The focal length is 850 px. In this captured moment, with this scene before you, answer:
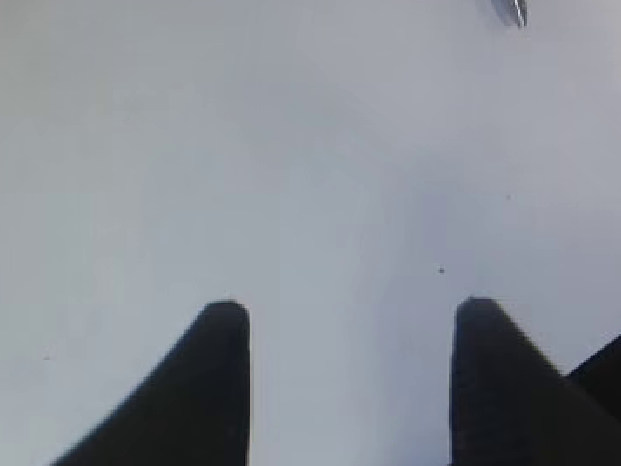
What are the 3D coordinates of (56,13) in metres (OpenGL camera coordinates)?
(-0.094, 0.081, -0.313)

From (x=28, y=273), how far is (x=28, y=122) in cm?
5.8

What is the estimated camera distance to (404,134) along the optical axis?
337 millimetres

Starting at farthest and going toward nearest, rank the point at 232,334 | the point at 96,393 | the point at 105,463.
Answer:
the point at 96,393, the point at 232,334, the point at 105,463

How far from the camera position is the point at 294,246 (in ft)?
1.124

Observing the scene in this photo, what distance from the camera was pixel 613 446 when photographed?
3.30 inches

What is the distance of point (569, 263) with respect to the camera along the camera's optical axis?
0.357m

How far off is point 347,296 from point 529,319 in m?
0.078

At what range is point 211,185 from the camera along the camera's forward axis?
13.12 inches

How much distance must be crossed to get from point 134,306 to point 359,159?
4.12 inches

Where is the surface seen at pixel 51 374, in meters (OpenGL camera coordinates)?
(-0.100, -0.054, -0.343)

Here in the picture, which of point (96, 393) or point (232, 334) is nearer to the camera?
point (232, 334)

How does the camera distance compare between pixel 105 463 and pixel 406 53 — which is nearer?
pixel 105 463

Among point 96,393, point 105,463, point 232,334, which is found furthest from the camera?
point 96,393

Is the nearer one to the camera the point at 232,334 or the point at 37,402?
the point at 232,334

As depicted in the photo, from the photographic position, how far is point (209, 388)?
3.73 inches

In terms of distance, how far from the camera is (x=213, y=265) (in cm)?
34.1

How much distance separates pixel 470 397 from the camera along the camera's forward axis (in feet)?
0.351

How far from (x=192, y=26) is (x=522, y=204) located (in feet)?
0.494

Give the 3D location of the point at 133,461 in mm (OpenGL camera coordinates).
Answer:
(-16, -21, -82)

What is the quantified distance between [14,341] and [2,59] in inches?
4.22

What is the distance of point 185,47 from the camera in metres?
0.321

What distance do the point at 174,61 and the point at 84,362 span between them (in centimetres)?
12.2
